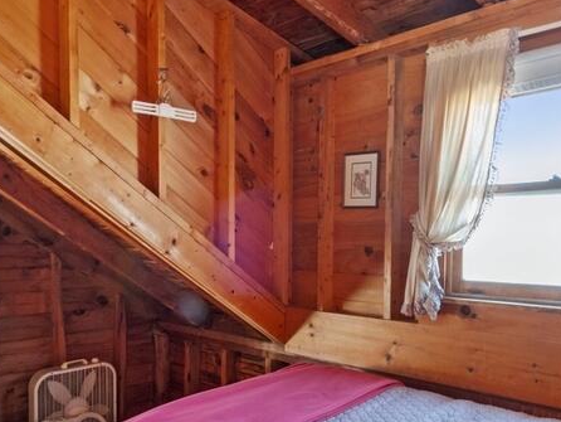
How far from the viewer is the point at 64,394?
10.2 ft

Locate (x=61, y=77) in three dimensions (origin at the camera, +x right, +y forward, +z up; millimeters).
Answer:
(-915, 2042, 555)

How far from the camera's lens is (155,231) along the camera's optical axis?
2.32m

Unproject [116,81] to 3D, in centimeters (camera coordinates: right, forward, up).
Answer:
(-75, 223, 59)

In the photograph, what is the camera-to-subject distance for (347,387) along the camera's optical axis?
2293mm

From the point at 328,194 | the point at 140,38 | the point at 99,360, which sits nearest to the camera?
the point at 140,38

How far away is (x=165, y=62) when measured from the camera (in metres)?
2.40

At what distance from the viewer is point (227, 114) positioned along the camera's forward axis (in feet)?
8.80

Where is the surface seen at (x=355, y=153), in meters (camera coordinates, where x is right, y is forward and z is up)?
(0.41, 2.75, 0.32)

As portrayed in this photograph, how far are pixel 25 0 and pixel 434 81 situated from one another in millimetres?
1804

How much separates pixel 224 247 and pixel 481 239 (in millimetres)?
1305

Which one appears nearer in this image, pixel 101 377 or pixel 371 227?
pixel 371 227

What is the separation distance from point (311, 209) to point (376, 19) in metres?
1.10

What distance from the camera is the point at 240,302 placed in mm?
2759

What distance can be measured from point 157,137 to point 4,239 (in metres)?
1.50

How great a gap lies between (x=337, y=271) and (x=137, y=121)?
1365 millimetres

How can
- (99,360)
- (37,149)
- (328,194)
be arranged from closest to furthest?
(37,149) → (328,194) → (99,360)

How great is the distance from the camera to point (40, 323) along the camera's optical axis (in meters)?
3.26

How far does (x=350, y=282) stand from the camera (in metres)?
2.78

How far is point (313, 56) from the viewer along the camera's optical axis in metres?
3.01

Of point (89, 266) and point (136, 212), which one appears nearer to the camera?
point (136, 212)

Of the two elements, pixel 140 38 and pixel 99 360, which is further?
pixel 99 360

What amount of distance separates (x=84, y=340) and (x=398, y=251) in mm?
2311
